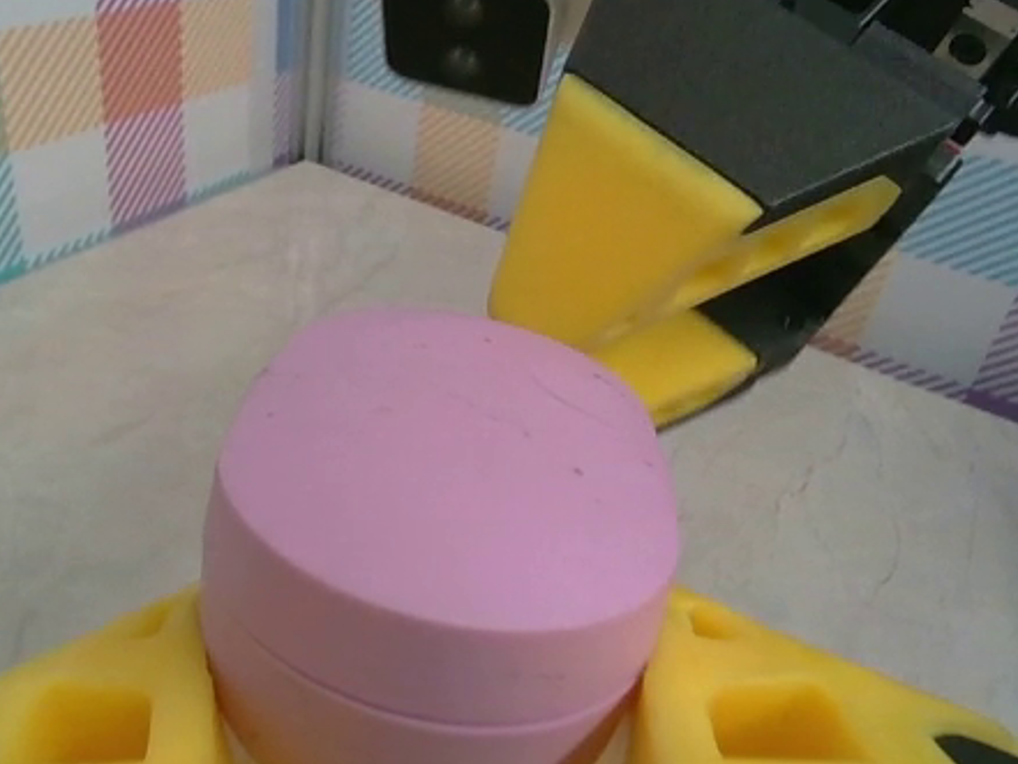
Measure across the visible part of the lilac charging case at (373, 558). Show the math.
True size ~ 3.5 cm
Edge pixels: (208, 513), (656, 636)
Size in pixels = sqrt((656 - 208)**2 + (636 - 513)**2) = 465 px
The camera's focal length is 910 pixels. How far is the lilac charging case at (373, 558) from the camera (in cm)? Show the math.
Distance = focal length * true size / size in pixels = 910 * 3.5 / 465 = 6.8 cm
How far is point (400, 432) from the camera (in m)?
0.07
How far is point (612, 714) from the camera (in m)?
0.07
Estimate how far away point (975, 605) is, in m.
0.48
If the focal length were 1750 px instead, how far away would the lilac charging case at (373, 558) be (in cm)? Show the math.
Distance = focal length * true size / size in pixels = 1750 * 3.5 / 465 = 13.2 cm
